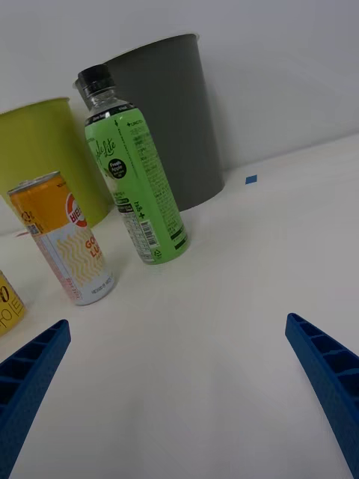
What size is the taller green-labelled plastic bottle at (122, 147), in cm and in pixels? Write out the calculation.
True size ~ 20.6 cm
Opposite edges: (90, 68), (169, 260)
Apparent size = sqrt((169 - 90)**2 + (260 - 68)**2) = 208 px
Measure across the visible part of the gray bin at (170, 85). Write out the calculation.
True size ~ 23.0 cm
Opposite edges: (149, 44), (210, 197)
Apparent size = sqrt((210 - 149)**2 + (197 - 44)**2) = 165 px
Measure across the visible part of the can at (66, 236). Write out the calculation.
True size ~ 5.1 cm
Opposite edges: (41, 252), (87, 225)
Apparent size = sqrt((87 - 41)**2 + (252 - 225)**2) = 53 px
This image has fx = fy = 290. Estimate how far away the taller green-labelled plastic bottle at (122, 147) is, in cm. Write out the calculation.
Distance = focal length * true size / apparent size = 290 * 20.6 / 208 = 28.7 cm
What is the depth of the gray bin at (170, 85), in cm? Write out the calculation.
Distance = focal length * true size / apparent size = 290 * 23.0 / 165 = 40.4 cm
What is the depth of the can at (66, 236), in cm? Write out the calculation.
Distance = focal length * true size / apparent size = 290 * 5.1 / 53 = 27.9 cm
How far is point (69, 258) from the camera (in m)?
0.285
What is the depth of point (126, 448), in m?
0.160
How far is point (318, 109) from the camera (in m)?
0.528
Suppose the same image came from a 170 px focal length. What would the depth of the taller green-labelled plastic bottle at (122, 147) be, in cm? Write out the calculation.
Distance = focal length * true size / apparent size = 170 * 20.6 / 208 = 16.8 cm
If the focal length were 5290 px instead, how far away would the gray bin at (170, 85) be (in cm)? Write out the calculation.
Distance = focal length * true size / apparent size = 5290 * 23.0 / 165 = 737.4 cm
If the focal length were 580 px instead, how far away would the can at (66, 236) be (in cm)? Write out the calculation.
Distance = focal length * true size / apparent size = 580 * 5.1 / 53 = 55.8 cm
